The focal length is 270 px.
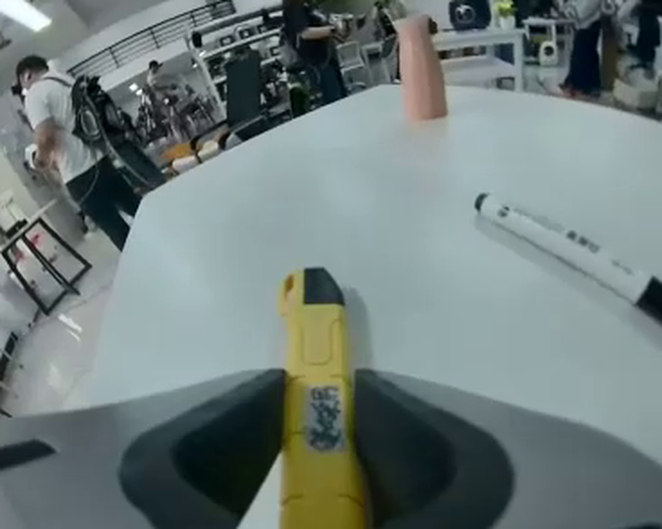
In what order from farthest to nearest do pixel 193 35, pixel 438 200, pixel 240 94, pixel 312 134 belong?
1. pixel 193 35
2. pixel 240 94
3. pixel 312 134
4. pixel 438 200

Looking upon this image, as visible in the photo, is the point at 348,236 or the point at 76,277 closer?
the point at 348,236

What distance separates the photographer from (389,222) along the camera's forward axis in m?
0.194

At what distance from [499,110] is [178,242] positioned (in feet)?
1.401

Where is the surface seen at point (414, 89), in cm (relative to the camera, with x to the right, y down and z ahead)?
(10.8, -22.0, 29.7)

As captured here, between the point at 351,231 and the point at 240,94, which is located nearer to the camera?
the point at 351,231

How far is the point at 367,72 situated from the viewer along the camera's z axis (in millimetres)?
4418

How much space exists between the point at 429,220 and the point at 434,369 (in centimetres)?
10.6

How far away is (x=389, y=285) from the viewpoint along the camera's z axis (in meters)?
0.152

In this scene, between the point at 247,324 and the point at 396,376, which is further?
the point at 247,324

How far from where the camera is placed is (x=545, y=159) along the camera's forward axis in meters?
0.190

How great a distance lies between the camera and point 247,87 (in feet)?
4.689

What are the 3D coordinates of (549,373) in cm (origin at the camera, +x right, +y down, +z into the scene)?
(8.8, 4.6, 9.2)

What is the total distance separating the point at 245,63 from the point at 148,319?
1.796m

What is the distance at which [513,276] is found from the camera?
0.425ft

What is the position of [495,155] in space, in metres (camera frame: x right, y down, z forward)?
(0.152, -0.097, 0.217)

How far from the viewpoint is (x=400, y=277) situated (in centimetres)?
15.4

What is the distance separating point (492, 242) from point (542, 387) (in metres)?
0.088

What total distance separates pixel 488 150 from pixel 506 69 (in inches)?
64.16

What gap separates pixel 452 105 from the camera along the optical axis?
0.346 metres

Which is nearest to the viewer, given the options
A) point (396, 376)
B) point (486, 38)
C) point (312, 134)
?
point (396, 376)

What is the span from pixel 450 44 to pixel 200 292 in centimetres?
168.9

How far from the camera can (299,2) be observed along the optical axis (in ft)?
4.541
